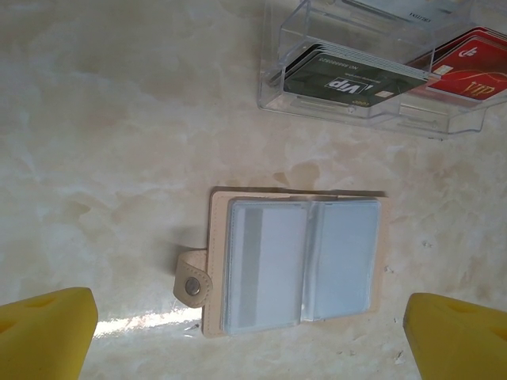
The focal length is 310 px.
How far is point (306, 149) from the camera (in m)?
0.235
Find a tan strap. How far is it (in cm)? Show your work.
Position in the image: (192, 283)
Edges: (175, 279), (210, 279)
Apparent size = 210 − 175 = 35 px
Physical size ≈ 2.1 cm
Depth = focal length × physical size ÷ apparent size = 310 × 2.1 ÷ 35 = 18.6 cm
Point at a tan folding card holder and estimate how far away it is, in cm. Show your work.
Position in the image: (291, 257)
Edges: (280, 326), (282, 192)
Apparent size = √((282 − 280)² + (326 − 192)²) = 134 px
Physical size ≈ 10.0 cm
Depth = focal length × physical size ÷ apparent size = 310 × 10.0 ÷ 134 = 23.1 cm
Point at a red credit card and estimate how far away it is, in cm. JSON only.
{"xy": [472, 70], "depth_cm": 21.5}
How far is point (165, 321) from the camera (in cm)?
20.6
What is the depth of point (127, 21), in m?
0.178
